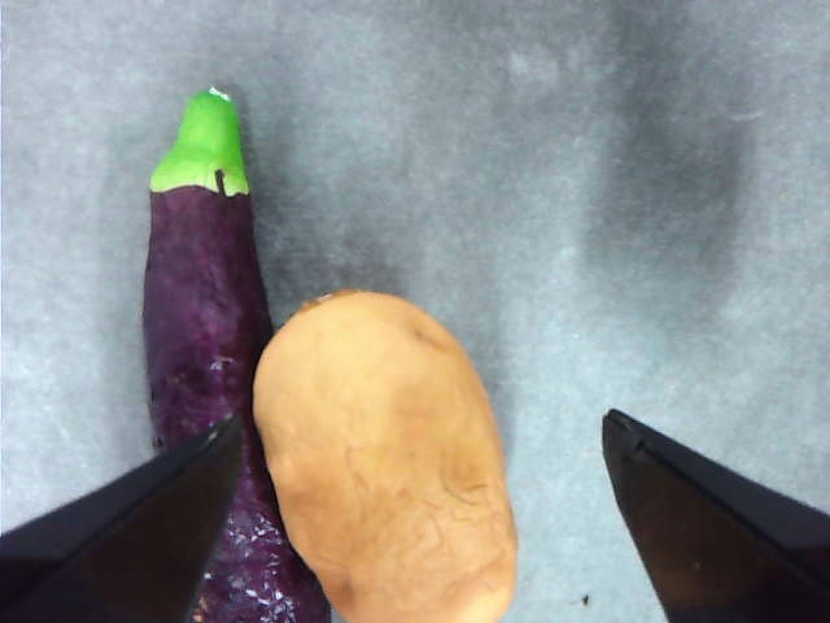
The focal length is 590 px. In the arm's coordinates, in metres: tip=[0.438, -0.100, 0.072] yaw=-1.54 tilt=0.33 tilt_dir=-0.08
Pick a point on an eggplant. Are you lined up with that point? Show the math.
Eggplant: pixel (214, 325)
Where the gripper would land: (423, 427)
Error right in the image: about -0.054 m
Error up in the image: about 0.024 m
Image right, in the arm's axes = (cos(yaw), sin(yaw)) = (cos(-1.54), sin(-1.54)) = (0.031, -1.000)
Image up, in the arm's axes = (-sin(yaw), cos(yaw)) = (1.000, 0.031)
Move = error right * image right + error up * image up = -0.054 * (0.031, -1.000) + 0.024 * (1.000, 0.031) = (0.022, 0.055) m
Target = tip + move = (0.438, -0.100) + (0.022, 0.055) = (0.460, -0.045) m
Length of the move = sqrt(0.022^2 + 0.055^2) = 0.059 m
Lined up (within 0.02 m)? 0.059 >= 0.02, so no
